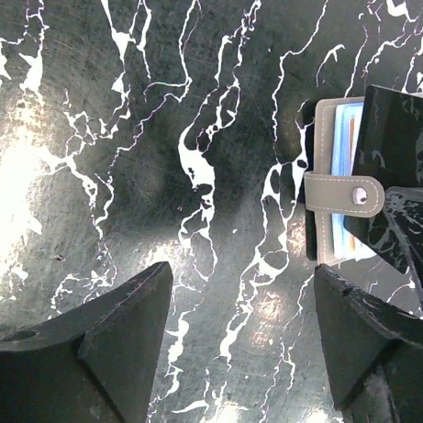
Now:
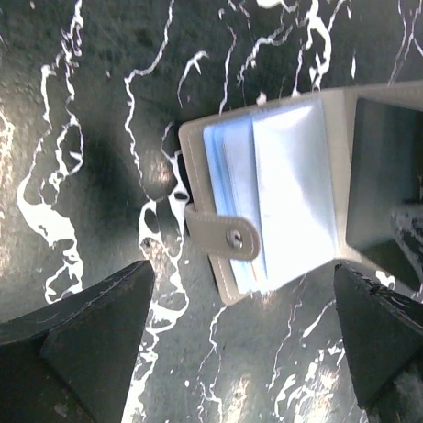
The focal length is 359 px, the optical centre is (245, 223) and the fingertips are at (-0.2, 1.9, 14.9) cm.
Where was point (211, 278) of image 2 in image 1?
[311, 242]
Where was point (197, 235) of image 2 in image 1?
[315, 197]
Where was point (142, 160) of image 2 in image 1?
[279, 126]
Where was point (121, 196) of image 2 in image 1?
[256, 155]
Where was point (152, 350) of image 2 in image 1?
[250, 302]
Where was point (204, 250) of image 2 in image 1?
[320, 210]
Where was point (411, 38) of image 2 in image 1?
out of view
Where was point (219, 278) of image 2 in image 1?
[320, 242]
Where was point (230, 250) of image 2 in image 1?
[351, 208]
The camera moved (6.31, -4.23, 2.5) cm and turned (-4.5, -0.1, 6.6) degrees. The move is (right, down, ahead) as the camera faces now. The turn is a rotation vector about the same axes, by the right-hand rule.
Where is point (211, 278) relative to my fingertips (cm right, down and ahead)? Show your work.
Match in image 1: (311, 242)
Lens distortion: small
With the camera's turn undone = (311, 242) rotated by (4.5, 0.1, -6.6) degrees = (312, 206)
Parallax in x = 312 - 211 = 101 px
Pixels from centre = 312 - 245 = 67 px
Depth = (focal length · move right - pixels from centre · move ahead) / parallax = (359 · 6.31 - 67 · 2.5) / 101 = (2265.29 - 167.5) / 101 = 2097.79 / 101 = 20.8 cm
Right of the camera = (x - centre x) · depth / focal length = (211 - 245) · 20.8 / 359 = -2.0 cm
Down from the camera = (y - centre y) · depth / focal length = (278 - 223) · 20.8 / 359 = 3.2 cm
From the fingertips = (right, down, depth) - fingertips = (-2.0, 3.2, 20.8) - (-0.2, 1.9, 14.9) = (-1.8, 1.3, 5.9) cm
If I closed now, would that point be between the fingertips? no
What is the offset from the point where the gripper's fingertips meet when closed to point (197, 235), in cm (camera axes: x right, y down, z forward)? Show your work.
Match in image 1: (315, 197)
Lens distortion: small
With the camera's turn undone = (315, 197) rotated by (4.5, 0.1, -6.6) degrees = (311, 160)
Parallax in x = 311 - 197 = 114 px
Pixels from centre = 311 - 245 = 66 px
Depth = (focal length · move right - pixels from centre · move ahead) / parallax = (359 · 6.31 - 66 · 2.5) / 114 = (2265.29 - 165) / 114 = 2100.29 / 114 = 18.4 cm
Right of the camera = (x - centre x) · depth / focal length = (197 - 245) · 18.4 / 359 = -2.5 cm
Down from the camera = (y - centre y) · depth / focal length = (235 - 223) · 18.4 / 359 = 0.6 cm
From the fingertips = (right, down, depth) - fingertips = (-2.5, 0.6, 18.4) - (-0.2, 1.9, 14.9) = (-2.3, -1.3, 3.5) cm
If I closed now, would that point be between the fingertips? no
